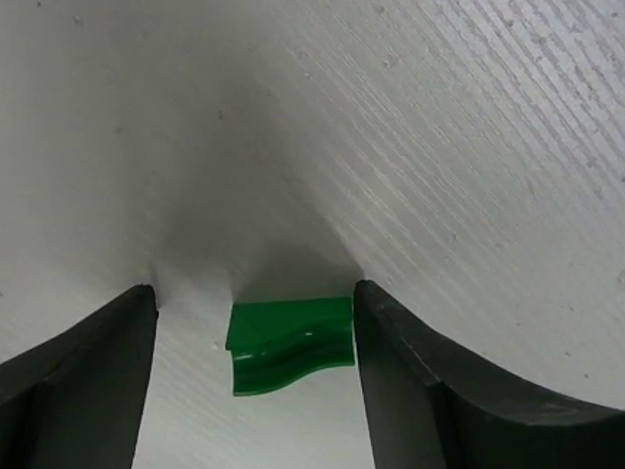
What's the camera's distance to the spot at pixel (88,433)? [centimetres] Number only.
9
From the camera's viewpoint, is the tabletop at (417,45) closer in than the green lego at (290,345)?
Yes
Compare the depth of the spot at pixel (108,339) and the spot at pixel (292,176). Which is farther?
spot at pixel (292,176)
What's the range from the camera to the spot at pixel (192,293)? [centimetres] Number only.
15
I need to know: is the spot at pixel (604,237) nearer the camera than the spot at pixel (124,309) is?
No
Estimate how far from the lens the spot at pixel (243,152) is. [centimetres] Number only.
14
